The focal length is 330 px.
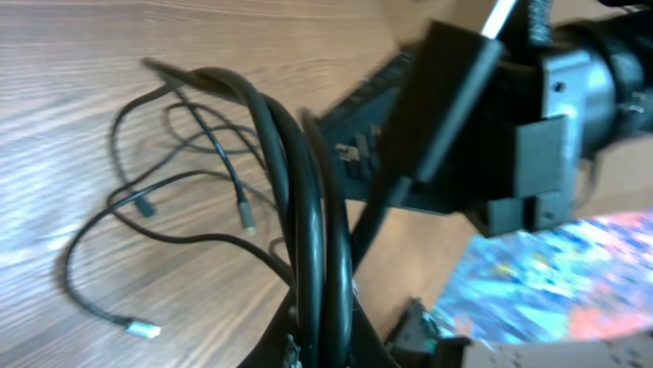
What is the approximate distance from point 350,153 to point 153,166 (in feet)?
0.97

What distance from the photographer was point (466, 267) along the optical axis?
103.2 centimetres

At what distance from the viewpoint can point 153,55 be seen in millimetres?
399

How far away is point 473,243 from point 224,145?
83.0cm

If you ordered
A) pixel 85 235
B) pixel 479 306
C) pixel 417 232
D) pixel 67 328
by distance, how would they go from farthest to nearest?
pixel 479 306 > pixel 417 232 > pixel 85 235 > pixel 67 328

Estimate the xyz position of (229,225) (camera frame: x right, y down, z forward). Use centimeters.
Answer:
(-12.3, 5.0, 41.3)

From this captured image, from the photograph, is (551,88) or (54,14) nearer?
(551,88)

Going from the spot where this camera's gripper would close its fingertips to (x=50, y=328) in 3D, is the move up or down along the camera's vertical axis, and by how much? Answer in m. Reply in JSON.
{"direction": "down", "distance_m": 0.086}

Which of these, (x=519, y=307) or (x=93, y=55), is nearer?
(x=93, y=55)

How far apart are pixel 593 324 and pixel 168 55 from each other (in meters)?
1.14

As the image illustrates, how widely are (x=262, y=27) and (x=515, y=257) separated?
2.878 feet

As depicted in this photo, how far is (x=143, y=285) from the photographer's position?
1.083ft

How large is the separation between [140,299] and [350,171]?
0.29m

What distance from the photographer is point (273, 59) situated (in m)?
0.55

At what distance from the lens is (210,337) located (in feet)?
1.19

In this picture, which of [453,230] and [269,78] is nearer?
[269,78]

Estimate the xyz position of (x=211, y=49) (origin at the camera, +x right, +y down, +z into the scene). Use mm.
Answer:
(-163, -189, 463)

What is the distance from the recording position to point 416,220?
73.5 centimetres

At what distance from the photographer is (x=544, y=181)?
0.383 ft

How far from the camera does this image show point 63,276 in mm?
288

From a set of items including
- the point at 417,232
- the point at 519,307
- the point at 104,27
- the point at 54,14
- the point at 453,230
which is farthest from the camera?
the point at 519,307

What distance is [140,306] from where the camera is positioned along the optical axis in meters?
0.32

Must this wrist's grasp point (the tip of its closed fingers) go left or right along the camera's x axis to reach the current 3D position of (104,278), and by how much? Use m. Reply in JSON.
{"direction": "left", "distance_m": 0.209}

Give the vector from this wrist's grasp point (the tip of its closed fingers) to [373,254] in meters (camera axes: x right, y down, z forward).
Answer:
(0.085, 0.091, 0.505)

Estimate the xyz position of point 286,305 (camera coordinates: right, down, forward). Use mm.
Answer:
(-10, 28, 78)

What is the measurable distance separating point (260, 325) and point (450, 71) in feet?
1.27

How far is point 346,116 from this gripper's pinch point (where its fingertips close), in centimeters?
7.4
